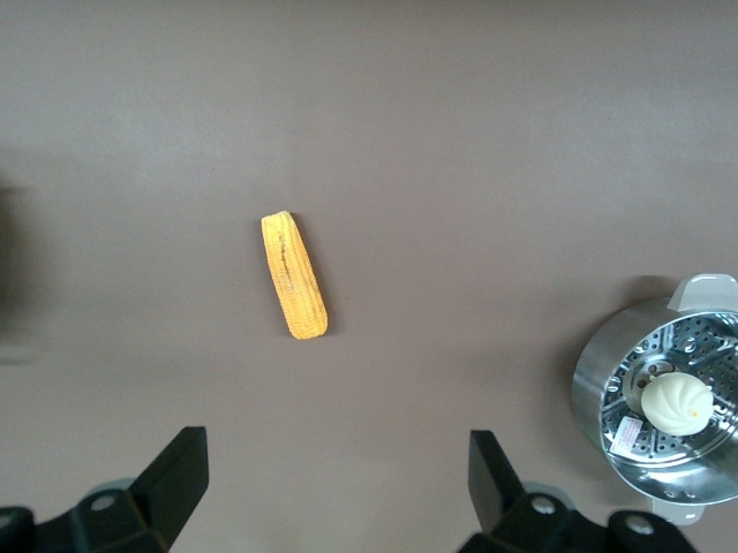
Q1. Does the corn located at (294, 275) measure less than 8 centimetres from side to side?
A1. Yes

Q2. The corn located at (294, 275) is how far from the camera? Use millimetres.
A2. 515 millimetres

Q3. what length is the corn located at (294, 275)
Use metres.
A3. 0.151 metres

